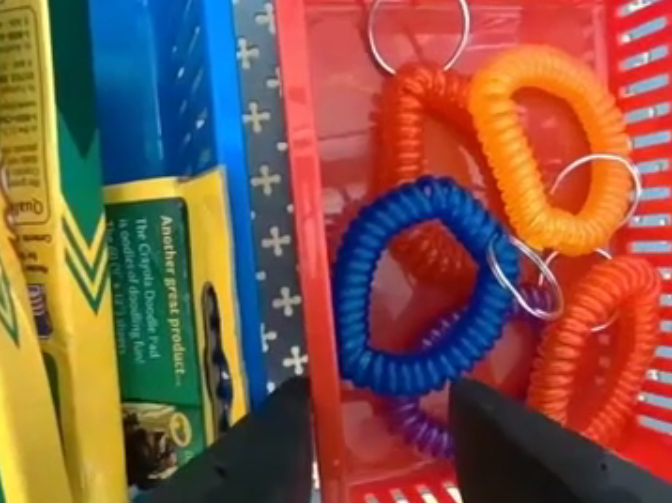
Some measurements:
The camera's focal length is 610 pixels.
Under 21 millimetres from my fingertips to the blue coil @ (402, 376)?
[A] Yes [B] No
B
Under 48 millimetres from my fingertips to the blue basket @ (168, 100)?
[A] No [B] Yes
A
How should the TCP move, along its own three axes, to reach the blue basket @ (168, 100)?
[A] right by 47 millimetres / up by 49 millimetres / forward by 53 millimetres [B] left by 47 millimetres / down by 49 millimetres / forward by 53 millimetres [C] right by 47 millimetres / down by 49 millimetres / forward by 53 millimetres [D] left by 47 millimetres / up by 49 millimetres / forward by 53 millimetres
D
